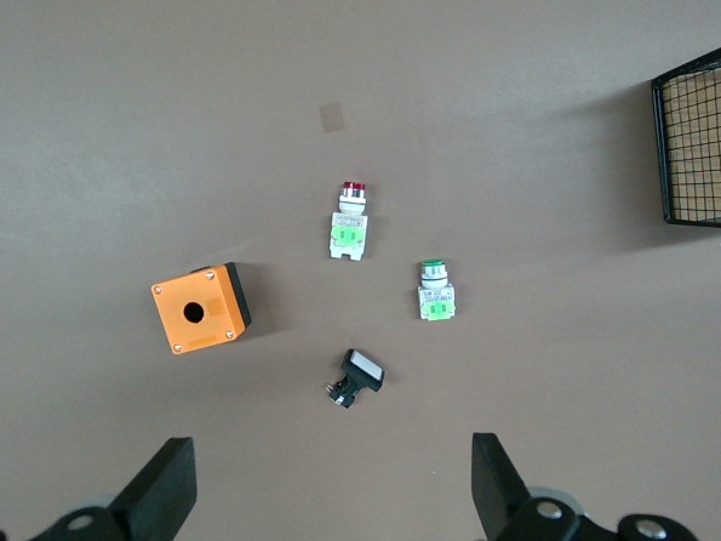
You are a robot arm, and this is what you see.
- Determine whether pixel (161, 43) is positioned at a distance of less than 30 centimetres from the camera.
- Nope
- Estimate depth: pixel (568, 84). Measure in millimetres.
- It's about 495 millimetres away.
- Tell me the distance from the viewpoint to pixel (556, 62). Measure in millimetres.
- That's 492 millimetres.
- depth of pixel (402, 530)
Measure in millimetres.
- Depth: 586 millimetres.
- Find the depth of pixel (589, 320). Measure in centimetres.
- Its depth is about 53.5 centimetres.
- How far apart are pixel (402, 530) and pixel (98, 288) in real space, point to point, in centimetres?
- My estimate is 47.3 centimetres.
